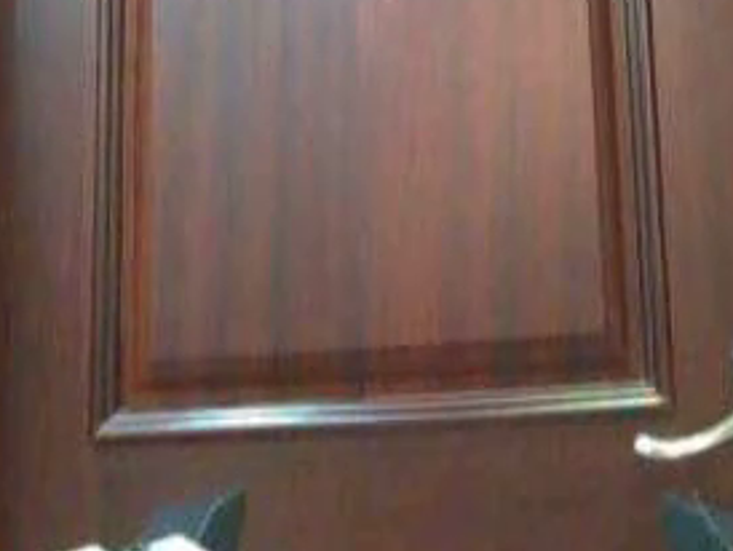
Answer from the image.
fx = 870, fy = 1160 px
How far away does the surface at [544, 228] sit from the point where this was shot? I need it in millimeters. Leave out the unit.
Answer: 660
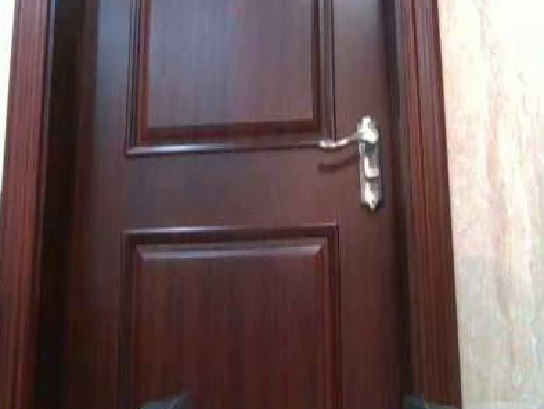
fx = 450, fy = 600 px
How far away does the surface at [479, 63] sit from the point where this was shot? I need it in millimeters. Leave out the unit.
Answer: 857
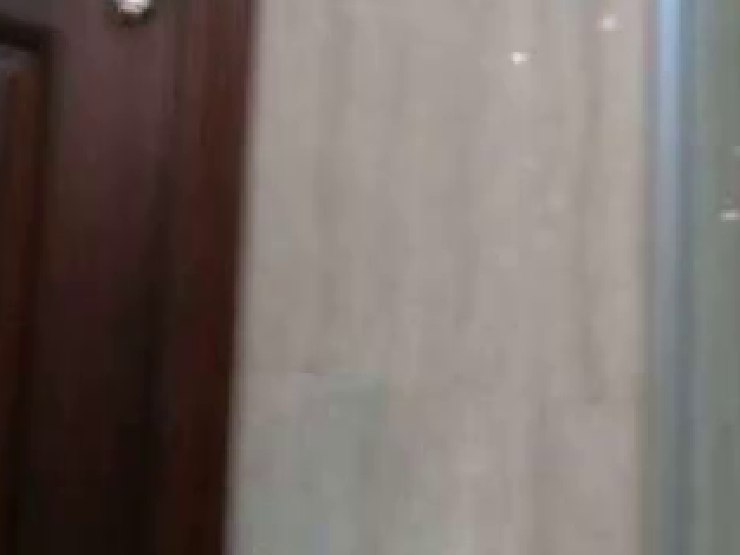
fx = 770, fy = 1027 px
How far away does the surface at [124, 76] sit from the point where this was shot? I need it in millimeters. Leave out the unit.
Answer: 851
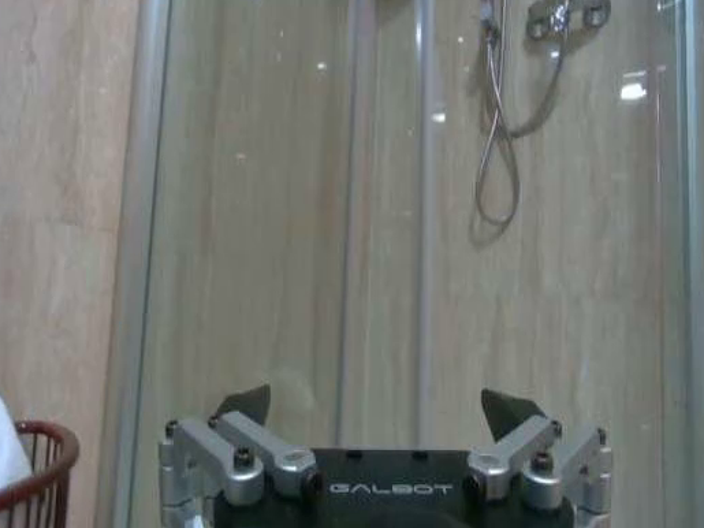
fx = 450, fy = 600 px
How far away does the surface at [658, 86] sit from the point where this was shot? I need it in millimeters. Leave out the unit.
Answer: 1086
